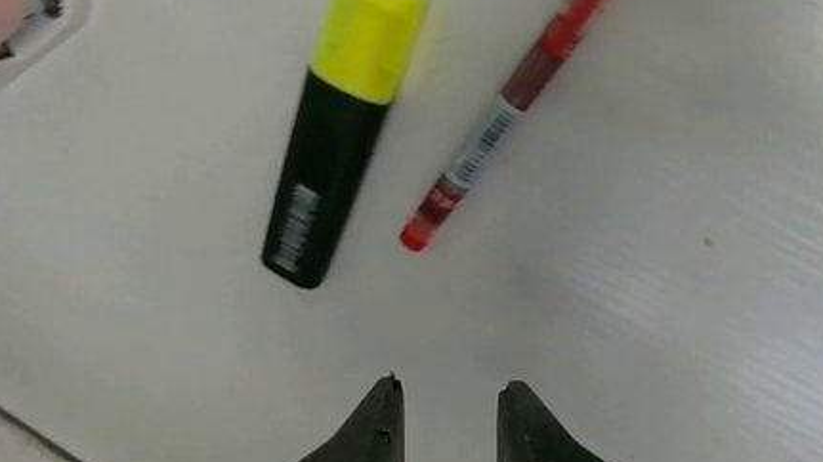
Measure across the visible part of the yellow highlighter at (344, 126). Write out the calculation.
True size: about 2.5 cm
Edges: (299, 110), (376, 138)
Size in the image = sqrt((376 - 299)^2 + (138 - 110)^2) = 82 px
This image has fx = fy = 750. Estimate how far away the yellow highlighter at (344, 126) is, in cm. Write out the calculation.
Distance = focal length * true size / size in the image = 750 * 2.5 / 82 = 22.9 cm
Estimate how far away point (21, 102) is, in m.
0.283
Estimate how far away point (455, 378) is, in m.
0.260
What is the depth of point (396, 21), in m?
0.209
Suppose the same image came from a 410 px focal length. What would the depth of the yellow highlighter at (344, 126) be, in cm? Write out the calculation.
Distance = focal length * true size / size in the image = 410 * 2.5 / 82 = 12.5 cm
